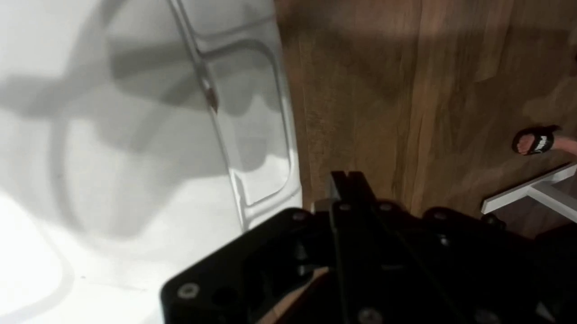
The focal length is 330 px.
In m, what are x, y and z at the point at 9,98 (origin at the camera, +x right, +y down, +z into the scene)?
(-0.097, -0.022, 0.115)

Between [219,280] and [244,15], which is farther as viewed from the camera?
[244,15]

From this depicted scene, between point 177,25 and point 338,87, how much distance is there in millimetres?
784

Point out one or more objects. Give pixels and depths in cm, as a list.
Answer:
- wooden floor [361, 113]: 94.9 cm
- recessed panel [257, 131]: 16.8 cm
- black sandal [537, 142]: 131.2 cm

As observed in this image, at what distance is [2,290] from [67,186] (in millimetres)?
61

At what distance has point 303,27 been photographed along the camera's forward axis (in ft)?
2.50

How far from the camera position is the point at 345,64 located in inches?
33.63

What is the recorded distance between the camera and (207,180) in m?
0.16

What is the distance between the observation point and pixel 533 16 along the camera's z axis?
1.04 meters

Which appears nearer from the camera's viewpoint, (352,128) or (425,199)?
(352,128)

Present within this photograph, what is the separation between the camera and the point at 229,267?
93 mm

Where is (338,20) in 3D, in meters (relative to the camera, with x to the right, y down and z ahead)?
(0.114, -0.342, 0.789)

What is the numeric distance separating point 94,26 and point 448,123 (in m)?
1.18

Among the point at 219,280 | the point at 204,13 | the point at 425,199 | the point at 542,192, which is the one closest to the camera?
the point at 219,280

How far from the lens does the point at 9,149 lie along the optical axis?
122 millimetres

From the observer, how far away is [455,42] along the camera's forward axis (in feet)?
3.18

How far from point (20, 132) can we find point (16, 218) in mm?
39

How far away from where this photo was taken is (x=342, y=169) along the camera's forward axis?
1.02 meters
